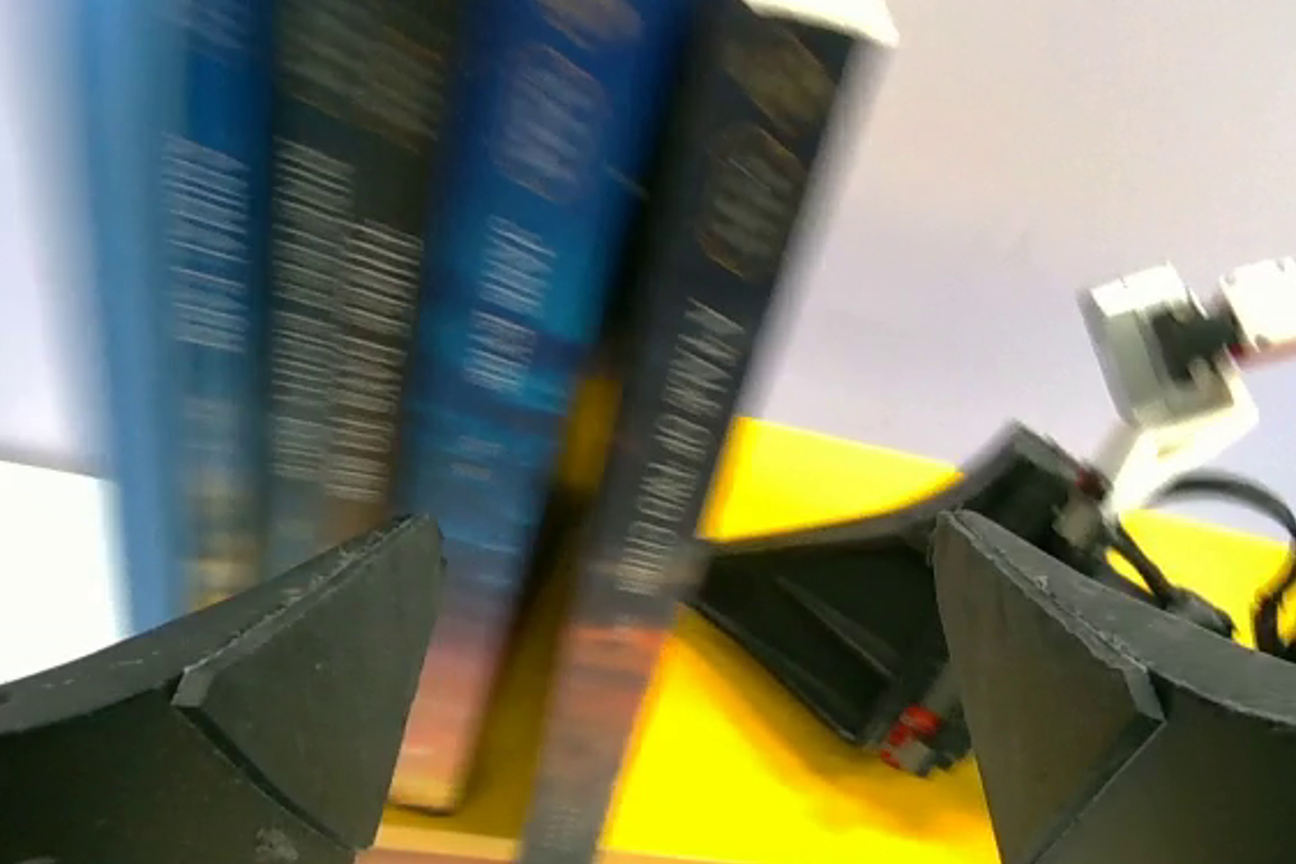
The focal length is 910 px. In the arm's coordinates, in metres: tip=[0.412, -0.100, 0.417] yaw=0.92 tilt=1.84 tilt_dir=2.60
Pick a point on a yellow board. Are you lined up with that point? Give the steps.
Yellow board: at (739, 791)
Going straight down, the gripper lands at: (685, 528)
Gap right in the image ≈ 0.055 m
Gap up in the image ≈ 0.040 m (measured in the arm's xy plane; from this camera angle, the point appears below the landing spot)
Image right, in the arm's axes = (cos(yaw), sin(yaw)) = (cos(0.92), sin(0.92)) = (0.606, 0.796)
Image up, in the arm's axes = (-sin(yaw), cos(yaw)) = (-0.796, 0.606)
Move = gap right * image right + gap up * image up = 0.055 * (0.606, 0.796) + 0.040 * (-0.796, 0.606) = (0.001, 0.068) m
New position = tip + move = (0.412, -0.100) + (0.001, 0.068) = (0.413, -0.032) m
Length of the move = sqrt(0.001^2 + 0.068^2) = 0.068 m
Lined up (within 0.02 m)? 0.068 >= 0.02, so no
